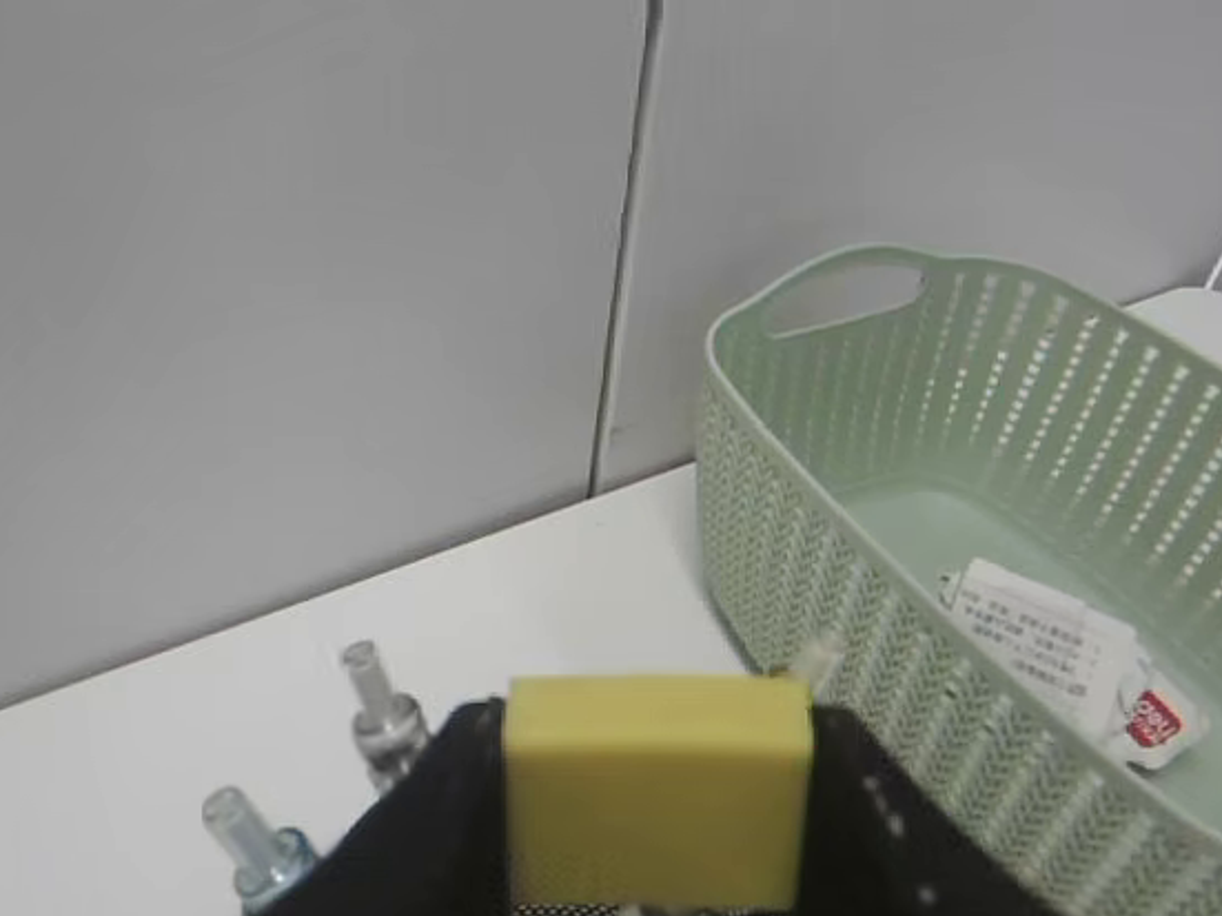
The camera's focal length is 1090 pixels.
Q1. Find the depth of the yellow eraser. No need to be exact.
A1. about 107 mm

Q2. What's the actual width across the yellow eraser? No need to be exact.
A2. about 29 mm

